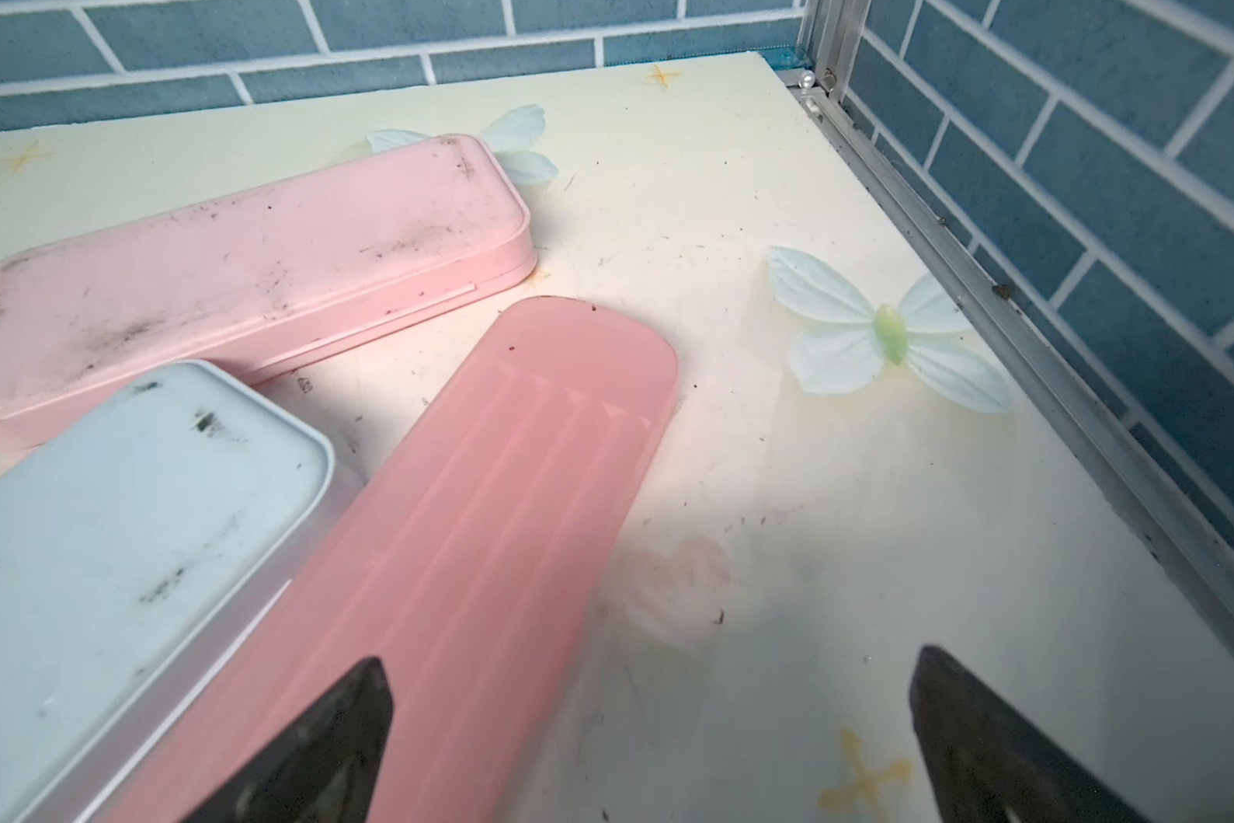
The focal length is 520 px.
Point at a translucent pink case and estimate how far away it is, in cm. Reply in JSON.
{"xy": [448, 535], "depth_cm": 16.2}
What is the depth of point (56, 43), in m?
0.33
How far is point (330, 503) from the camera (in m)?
0.15
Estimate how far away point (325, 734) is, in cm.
7.6
